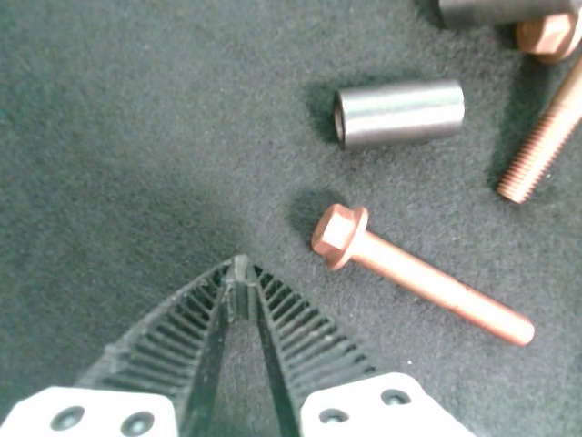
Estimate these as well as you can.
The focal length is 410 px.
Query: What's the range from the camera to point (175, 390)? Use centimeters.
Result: 8.2
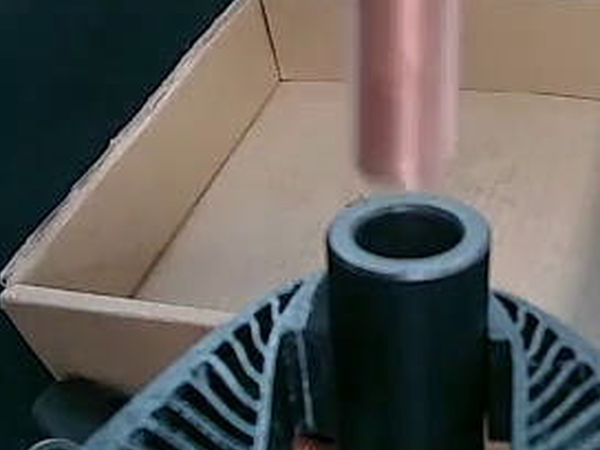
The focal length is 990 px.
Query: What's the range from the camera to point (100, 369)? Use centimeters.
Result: 27.0
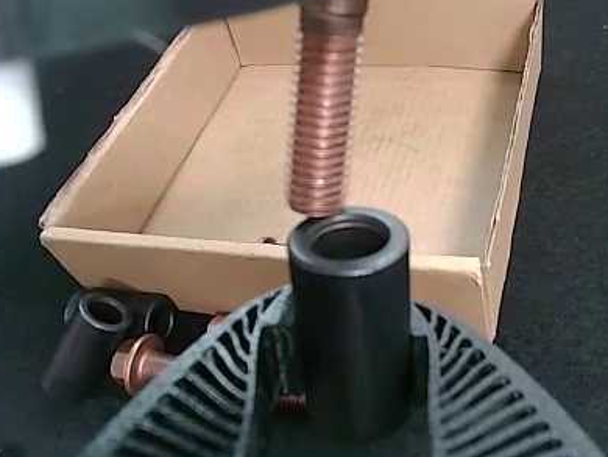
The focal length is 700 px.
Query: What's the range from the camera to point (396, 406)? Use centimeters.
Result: 12.2
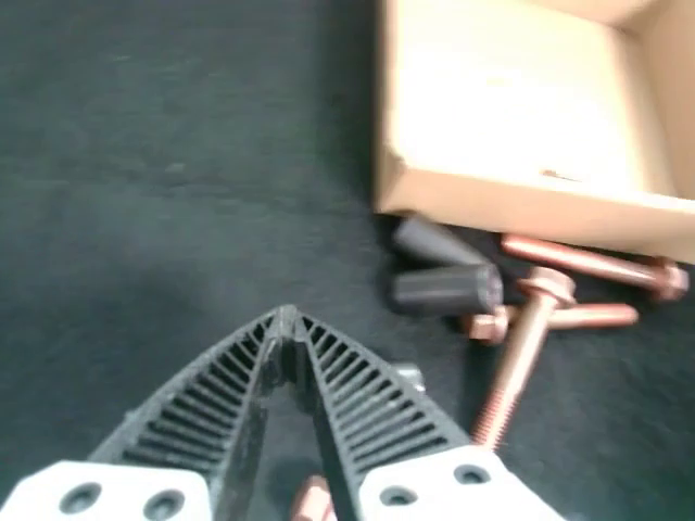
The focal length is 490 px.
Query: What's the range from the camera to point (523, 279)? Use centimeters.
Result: 19.1
